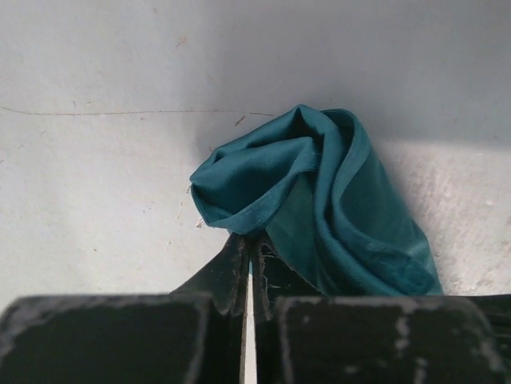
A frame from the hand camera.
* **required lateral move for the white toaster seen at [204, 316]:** White toaster not visible
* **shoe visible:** N
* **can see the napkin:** Y
